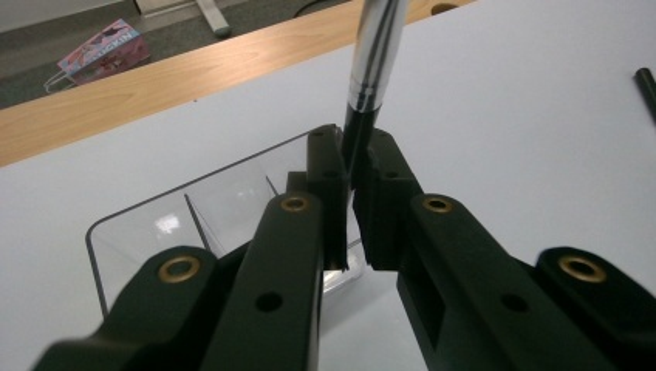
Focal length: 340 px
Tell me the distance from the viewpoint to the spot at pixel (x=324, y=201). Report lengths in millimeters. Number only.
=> 90
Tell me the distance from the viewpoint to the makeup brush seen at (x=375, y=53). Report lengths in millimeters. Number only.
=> 79
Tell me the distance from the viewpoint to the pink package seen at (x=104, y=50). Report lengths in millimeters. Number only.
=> 1185
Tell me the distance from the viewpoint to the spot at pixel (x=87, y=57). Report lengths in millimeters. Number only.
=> 1166
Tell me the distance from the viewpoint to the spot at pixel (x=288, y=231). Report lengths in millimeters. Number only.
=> 72
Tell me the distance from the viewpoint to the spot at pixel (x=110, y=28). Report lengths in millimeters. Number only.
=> 1238
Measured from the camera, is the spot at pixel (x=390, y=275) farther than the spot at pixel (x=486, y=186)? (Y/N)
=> N.
